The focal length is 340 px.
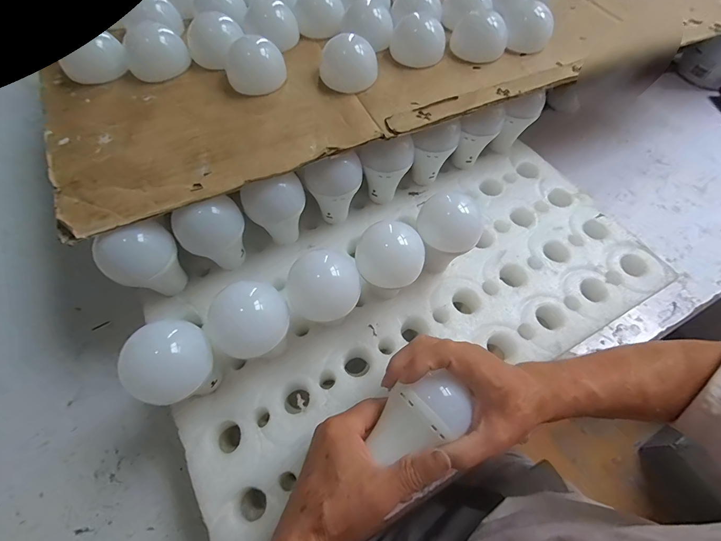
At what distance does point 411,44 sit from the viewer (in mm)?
416

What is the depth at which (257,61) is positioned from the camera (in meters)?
0.375

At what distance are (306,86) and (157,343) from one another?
1.015 ft

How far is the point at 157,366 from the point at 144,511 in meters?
0.198

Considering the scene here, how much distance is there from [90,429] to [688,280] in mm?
799

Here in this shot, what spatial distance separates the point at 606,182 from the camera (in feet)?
1.959

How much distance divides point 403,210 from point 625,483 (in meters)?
1.174

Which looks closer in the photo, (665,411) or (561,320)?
(665,411)

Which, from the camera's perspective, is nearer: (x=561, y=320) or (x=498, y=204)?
(x=561, y=320)

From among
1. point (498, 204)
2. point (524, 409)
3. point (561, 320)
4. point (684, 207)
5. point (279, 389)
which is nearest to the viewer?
point (524, 409)

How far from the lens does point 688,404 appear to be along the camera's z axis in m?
0.290

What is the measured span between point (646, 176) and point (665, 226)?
0.379ft

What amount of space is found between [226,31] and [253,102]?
0.105 meters

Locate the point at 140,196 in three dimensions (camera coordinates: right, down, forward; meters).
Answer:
(-0.203, -0.069, 0.320)

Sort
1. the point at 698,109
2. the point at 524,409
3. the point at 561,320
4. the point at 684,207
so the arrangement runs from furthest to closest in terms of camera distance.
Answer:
1. the point at 698,109
2. the point at 684,207
3. the point at 561,320
4. the point at 524,409

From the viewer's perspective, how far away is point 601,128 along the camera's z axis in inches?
26.28

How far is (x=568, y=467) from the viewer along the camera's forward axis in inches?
42.40

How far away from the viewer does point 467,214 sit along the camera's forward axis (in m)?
0.342

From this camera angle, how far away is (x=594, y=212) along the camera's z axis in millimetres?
458

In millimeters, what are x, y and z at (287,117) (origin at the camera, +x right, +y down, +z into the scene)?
(-77, -162, 366)

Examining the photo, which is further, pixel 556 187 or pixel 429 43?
pixel 556 187

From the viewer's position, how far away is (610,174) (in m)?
0.608

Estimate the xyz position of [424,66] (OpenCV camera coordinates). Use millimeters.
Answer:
(77, -247, 416)
